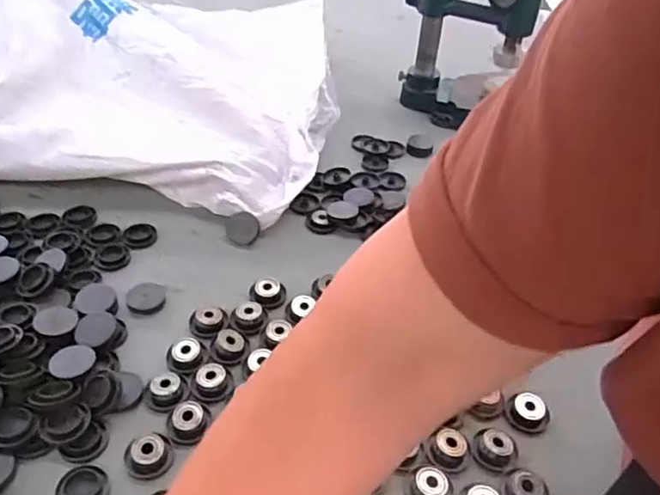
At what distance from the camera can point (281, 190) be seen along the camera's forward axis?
2.152 ft

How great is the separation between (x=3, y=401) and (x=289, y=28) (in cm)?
64.3

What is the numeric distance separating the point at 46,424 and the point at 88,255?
18.9cm

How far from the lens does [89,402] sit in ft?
1.41

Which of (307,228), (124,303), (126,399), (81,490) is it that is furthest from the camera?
(307,228)

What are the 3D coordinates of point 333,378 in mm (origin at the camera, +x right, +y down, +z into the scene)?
(1, 51, 236)

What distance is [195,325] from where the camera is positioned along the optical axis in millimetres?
503

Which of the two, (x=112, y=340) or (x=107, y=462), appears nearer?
(x=107, y=462)

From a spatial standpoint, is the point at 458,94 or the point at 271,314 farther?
the point at 458,94

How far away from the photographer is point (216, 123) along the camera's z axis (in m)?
0.69

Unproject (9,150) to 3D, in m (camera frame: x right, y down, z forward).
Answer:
(-0.322, -0.097, 0.605)

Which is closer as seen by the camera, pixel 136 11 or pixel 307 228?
pixel 307 228

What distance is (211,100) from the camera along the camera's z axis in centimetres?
69.3

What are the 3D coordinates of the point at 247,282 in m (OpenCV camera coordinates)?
(-0.076, 0.032, 0.557)

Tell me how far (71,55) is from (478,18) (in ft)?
1.70

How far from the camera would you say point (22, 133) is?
613mm

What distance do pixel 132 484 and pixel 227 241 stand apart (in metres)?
0.25

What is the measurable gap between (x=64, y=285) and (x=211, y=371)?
167mm

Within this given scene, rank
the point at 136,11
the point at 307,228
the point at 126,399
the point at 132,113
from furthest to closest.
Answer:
the point at 136,11, the point at 132,113, the point at 307,228, the point at 126,399

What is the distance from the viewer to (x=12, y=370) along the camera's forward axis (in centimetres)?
44.1

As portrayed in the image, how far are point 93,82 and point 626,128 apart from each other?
28.26 inches

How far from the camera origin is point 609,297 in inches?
7.11

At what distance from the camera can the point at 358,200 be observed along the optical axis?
2.128ft
